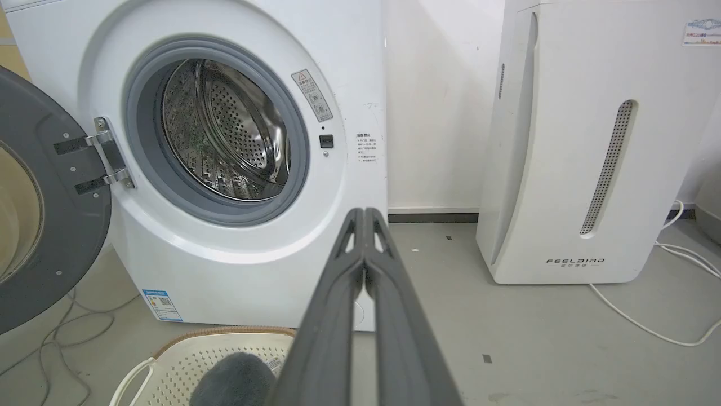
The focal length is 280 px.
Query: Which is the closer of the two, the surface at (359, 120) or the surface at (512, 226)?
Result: The surface at (359, 120)
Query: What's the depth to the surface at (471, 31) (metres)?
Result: Approximately 0.768 meters
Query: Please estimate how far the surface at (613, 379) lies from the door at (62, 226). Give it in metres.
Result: Approximately 1.069 meters
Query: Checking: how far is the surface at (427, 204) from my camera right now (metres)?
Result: Approximately 1.036 meters
